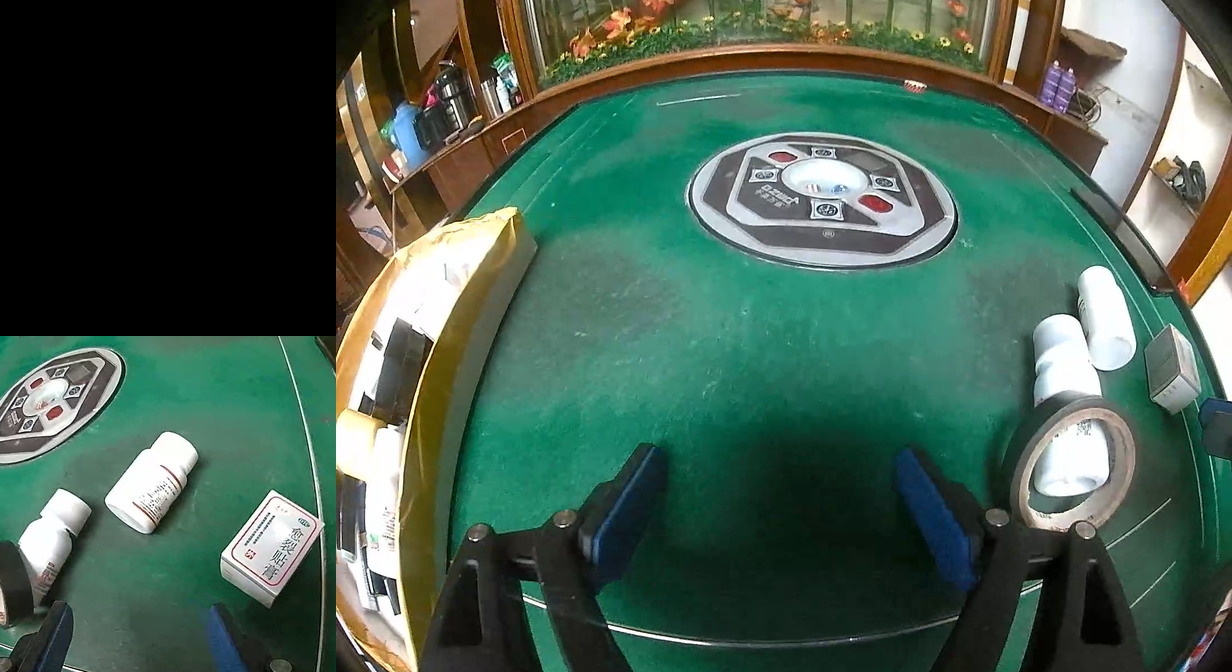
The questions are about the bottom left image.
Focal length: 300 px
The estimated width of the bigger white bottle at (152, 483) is 3.4 centimetres.
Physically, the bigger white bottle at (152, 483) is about 6.4 centimetres in length.
